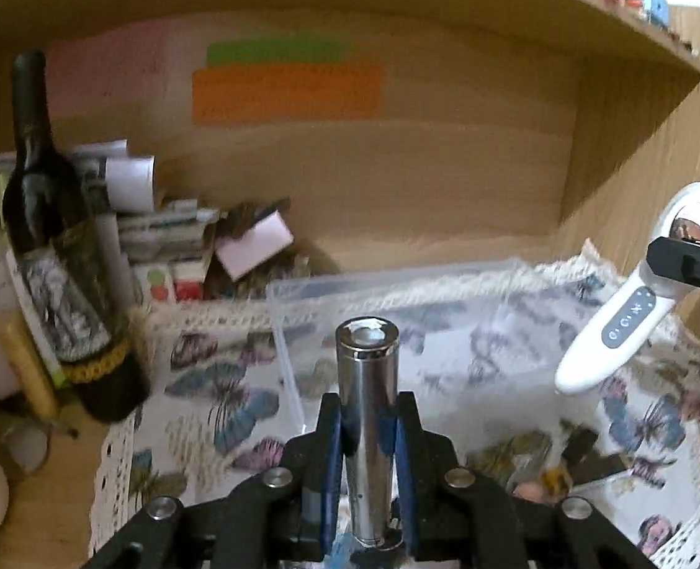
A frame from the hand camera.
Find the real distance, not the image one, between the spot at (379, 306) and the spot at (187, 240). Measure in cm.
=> 21.6cm
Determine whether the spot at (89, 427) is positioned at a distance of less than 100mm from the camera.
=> no
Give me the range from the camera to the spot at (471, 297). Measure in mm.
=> 447mm
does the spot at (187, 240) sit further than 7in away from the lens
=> yes
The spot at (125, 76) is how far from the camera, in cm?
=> 30.5cm
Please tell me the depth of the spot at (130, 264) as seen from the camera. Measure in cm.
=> 28.3cm
